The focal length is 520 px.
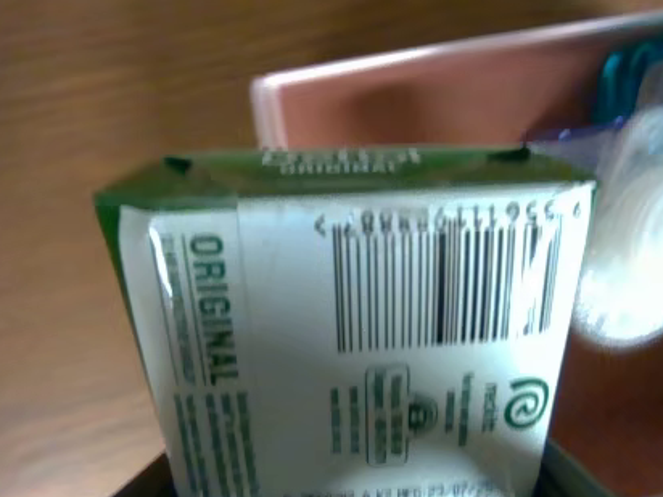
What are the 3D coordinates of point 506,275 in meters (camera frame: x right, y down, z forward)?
(0.019, 0.003, 0.056)

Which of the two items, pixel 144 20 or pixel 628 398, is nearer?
pixel 144 20

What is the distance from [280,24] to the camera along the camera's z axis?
0.832ft

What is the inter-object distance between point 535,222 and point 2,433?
31.4cm

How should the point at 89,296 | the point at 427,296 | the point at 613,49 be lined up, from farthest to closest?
the point at 89,296 > the point at 613,49 > the point at 427,296

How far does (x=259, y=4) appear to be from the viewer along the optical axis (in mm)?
252

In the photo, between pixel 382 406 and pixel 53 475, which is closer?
pixel 382 406

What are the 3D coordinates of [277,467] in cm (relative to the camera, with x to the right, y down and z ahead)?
(-0.7, 2.8, 6.6)

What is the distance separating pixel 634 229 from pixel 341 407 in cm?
12.4

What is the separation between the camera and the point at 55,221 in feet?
0.87

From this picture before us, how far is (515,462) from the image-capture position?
0.07m

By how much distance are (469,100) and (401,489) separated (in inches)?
8.83

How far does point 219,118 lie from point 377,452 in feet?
0.73

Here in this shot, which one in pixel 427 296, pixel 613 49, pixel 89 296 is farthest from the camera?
pixel 89 296

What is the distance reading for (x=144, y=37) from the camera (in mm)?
254

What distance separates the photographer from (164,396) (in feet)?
0.20

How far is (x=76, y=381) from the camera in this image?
0.28 meters

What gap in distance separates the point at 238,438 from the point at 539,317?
39 mm

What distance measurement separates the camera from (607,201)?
0.519 feet

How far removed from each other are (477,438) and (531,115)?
0.23 m

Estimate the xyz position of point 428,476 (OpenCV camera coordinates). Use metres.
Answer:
(0.013, 0.030, 0.067)

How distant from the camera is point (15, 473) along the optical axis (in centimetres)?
28.3
